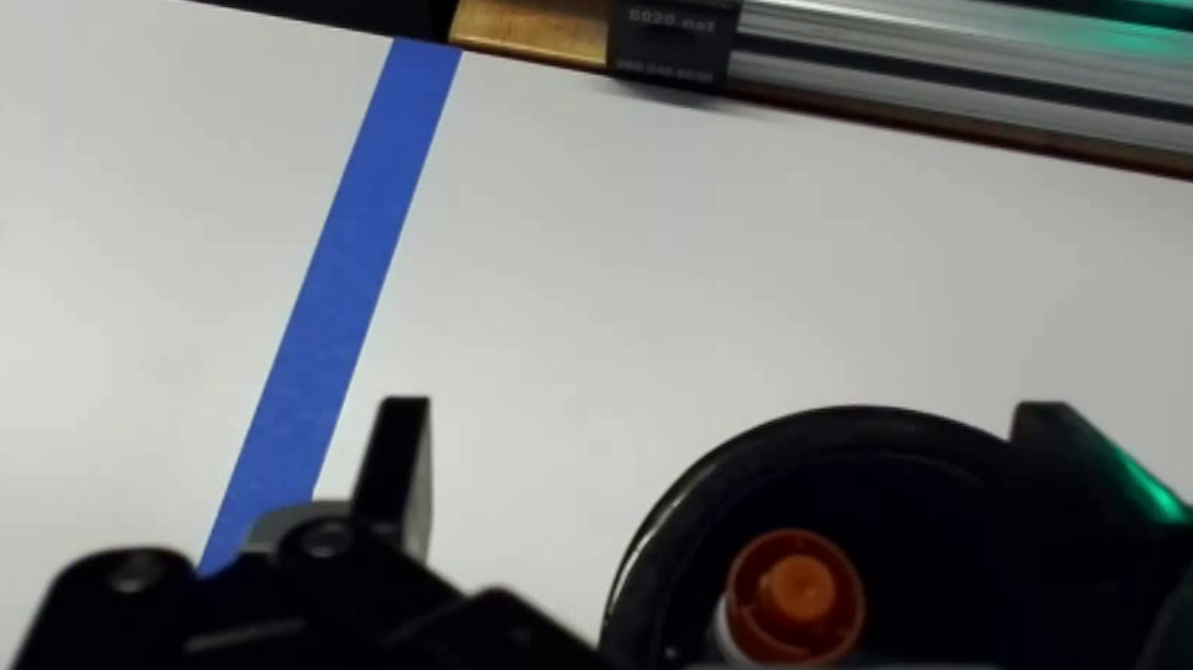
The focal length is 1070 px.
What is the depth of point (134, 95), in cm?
35.0
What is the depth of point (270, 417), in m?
0.302
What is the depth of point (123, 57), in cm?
35.6
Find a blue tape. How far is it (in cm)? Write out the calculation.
Pixel: (328, 322)
Edge pixels: (296, 299), (367, 325)
Span in the image = sqrt((367 - 296)^2 + (325 - 299)^2) = 76 px
Physical span ≈ 2.3 cm
Distance from the camera = focal length * physical span / span in the image = 1070 * 2.3 / 76 = 32.4 cm
